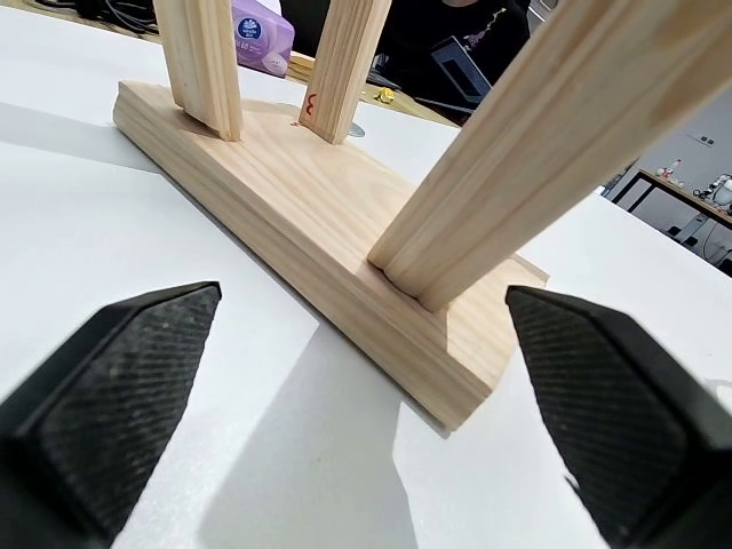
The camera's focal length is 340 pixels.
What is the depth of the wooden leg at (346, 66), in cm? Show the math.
Actual span ≈ 3.8 cm
Endpoints: (316, 57), (367, 73)
Span in pixels = √((367 − 316)² + (73 − 57)²) = 53 px
Distance = focal length × actual span / span in pixels = 340 × 3.8 / 53 = 24.4 cm
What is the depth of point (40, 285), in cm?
11.6
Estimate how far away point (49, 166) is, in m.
0.158
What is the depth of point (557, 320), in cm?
7.6
